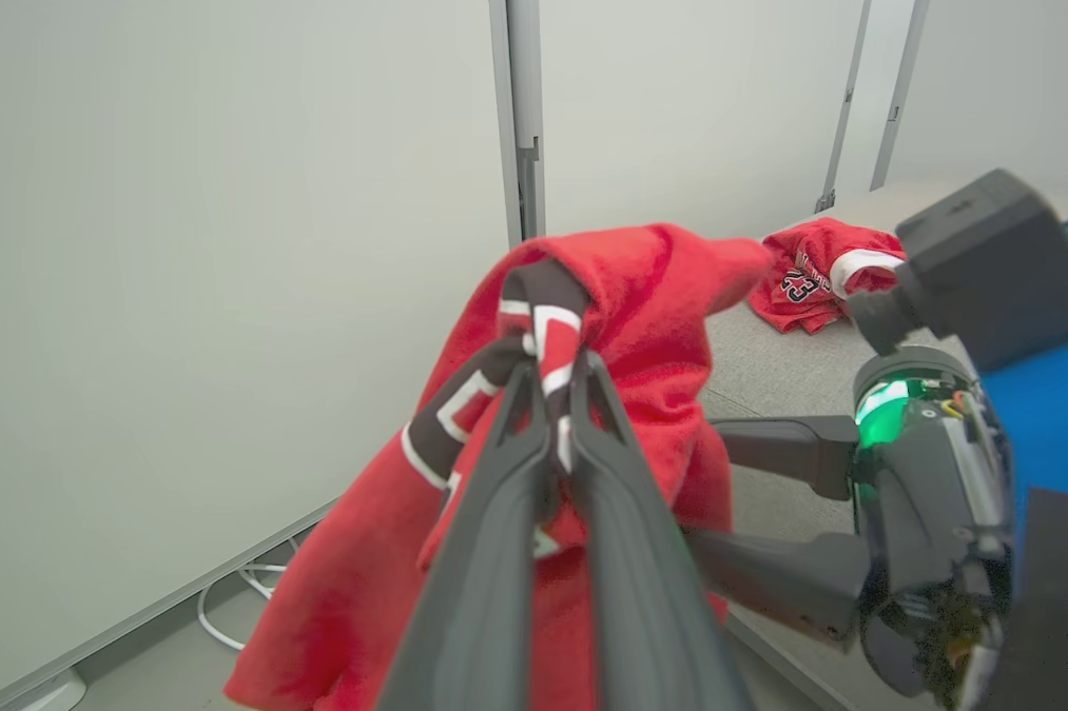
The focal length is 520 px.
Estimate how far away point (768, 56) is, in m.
1.046
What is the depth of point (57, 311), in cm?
43.3
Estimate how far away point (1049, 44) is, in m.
1.021
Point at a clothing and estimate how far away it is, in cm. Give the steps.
Pixel: (838, 258)
Edge pixels: (796, 225), (843, 303)
Span in pixels = √((843 - 796)² + (303 - 225)²) = 91 px
True span ≈ 8.8 cm
Distance = focal length × true span / span in pixels = 520 × 8.8 / 91 = 50.3 cm
